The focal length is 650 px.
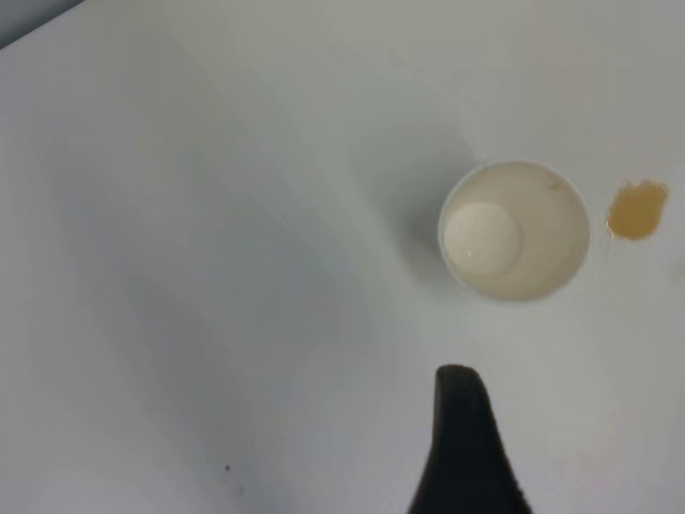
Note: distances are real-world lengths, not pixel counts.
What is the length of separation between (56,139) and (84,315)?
14.1 centimetres

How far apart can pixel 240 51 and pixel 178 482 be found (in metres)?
0.344

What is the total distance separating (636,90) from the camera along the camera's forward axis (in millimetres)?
509

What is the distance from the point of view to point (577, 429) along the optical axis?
20.05 inches

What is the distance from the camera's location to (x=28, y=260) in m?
0.526

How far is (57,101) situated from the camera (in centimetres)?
52.5

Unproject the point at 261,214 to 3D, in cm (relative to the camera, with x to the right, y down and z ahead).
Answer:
(-7.0, -4.0, 51.9)

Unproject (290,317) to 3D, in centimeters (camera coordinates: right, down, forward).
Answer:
(-4.7, 4.2, 51.8)

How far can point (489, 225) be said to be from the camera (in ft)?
1.675

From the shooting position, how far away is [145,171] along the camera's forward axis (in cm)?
52.2

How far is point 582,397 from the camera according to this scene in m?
0.509

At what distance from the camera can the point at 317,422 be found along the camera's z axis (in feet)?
1.697

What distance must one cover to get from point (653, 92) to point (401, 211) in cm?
21.2

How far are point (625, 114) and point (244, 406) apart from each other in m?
0.373

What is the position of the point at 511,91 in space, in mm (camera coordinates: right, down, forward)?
(125, -135, 512)

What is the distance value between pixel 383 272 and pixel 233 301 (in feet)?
0.397

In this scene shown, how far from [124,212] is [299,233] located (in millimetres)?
139

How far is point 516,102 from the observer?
51.2 cm
